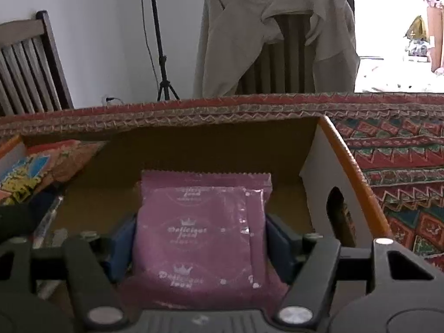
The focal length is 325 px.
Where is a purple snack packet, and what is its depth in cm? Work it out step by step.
Position in the image: (201, 231)
Edges: (134, 238), (265, 242)
Apparent size = sqrt((265 - 134)^2 + (242 - 238)^2) = 131 px
Actual size: about 5.0 cm
Depth = focal length * actual size / apparent size = 325 * 5.0 / 131 = 12.4 cm
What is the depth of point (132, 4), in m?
1.696
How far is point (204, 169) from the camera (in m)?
0.322
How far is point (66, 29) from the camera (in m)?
1.212
